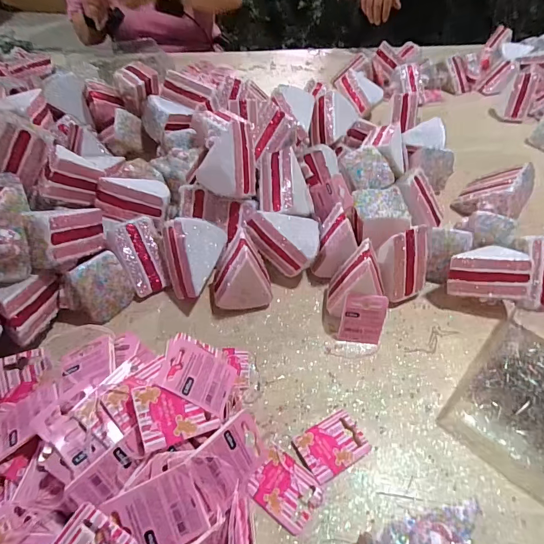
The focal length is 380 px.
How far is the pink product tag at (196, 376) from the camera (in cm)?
30.2
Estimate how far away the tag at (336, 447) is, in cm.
34.0
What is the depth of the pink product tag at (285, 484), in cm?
31.7
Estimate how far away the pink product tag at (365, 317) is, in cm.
40.6
